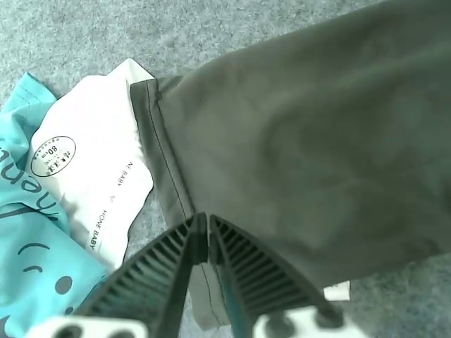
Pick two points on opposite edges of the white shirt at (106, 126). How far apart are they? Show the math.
Real size ≈ 11.9 cm
Endpoints: (69, 218), (133, 61)
Size in the image = √((133 - 69)² + (218 - 61)²) = 170 px
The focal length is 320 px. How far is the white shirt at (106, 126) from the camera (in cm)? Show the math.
Distance = focal length × real size / size in the image = 320 × 11.9 / 170 = 22.4 cm
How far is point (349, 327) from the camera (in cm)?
7.4
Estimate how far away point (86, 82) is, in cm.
22.8
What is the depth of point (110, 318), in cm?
7.7
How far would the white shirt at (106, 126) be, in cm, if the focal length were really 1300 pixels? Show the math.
Distance = focal length × real size / size in the image = 1300 × 11.9 / 170 = 91.0 cm
